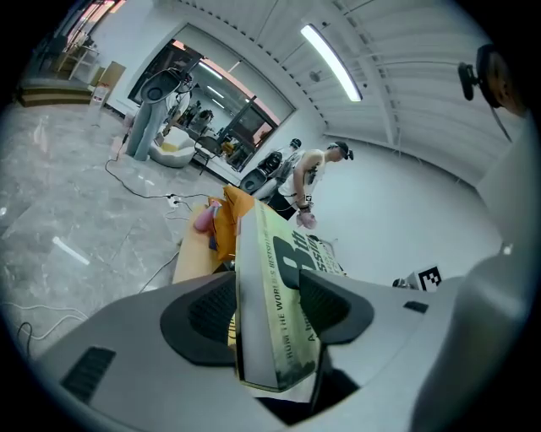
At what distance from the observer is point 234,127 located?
8.784 feet

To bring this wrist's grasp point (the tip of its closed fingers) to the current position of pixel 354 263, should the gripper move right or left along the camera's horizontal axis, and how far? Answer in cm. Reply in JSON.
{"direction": "right", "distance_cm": 113.6}

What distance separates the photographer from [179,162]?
1.769 metres

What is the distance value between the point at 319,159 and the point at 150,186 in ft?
6.182

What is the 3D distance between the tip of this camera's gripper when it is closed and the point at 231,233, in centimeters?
54.1

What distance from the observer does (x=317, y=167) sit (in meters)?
1.203

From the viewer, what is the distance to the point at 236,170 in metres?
3.085

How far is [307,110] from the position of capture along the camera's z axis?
101.62 inches

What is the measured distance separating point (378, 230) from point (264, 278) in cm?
197.1

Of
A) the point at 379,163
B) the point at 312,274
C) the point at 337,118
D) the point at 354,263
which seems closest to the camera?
the point at 312,274

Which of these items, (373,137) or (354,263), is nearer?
(354,263)

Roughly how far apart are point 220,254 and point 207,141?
266.7 centimetres

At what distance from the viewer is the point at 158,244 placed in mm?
804

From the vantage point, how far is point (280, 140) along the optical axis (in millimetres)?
2861

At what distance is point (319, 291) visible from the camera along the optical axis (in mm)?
69

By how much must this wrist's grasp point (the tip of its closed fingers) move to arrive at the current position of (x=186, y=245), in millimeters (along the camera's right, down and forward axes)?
(-392, 98, 414)

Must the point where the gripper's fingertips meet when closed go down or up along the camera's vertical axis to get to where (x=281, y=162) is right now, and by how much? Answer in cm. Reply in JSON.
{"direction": "up", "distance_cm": 86.1}

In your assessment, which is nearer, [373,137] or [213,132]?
[373,137]

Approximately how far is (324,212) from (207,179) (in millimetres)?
2348

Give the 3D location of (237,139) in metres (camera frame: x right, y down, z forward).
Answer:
(-0.760, -1.802, 2.832)

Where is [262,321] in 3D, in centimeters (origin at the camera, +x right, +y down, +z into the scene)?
(-0.4, 7.0, 6.8)

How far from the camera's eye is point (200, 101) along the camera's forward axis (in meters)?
2.241

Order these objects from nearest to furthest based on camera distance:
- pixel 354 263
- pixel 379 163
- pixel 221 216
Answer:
pixel 221 216 → pixel 354 263 → pixel 379 163

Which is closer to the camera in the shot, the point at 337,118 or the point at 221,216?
the point at 221,216

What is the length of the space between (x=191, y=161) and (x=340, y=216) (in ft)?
10.317

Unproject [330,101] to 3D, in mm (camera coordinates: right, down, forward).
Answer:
(1273, -2292, 1964)

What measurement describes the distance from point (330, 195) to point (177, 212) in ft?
7.756
